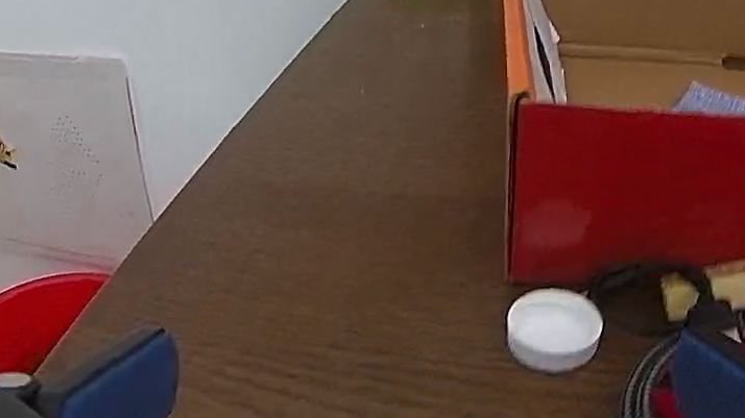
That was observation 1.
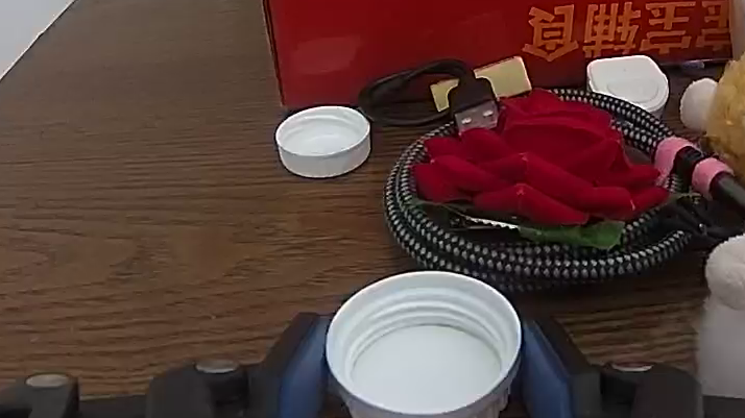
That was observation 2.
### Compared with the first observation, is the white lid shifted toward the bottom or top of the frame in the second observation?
top

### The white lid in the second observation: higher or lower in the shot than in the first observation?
higher

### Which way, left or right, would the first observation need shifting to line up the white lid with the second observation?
left

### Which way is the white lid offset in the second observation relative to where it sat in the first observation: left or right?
left

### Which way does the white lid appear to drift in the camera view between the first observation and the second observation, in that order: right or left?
left

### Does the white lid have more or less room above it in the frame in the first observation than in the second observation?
more

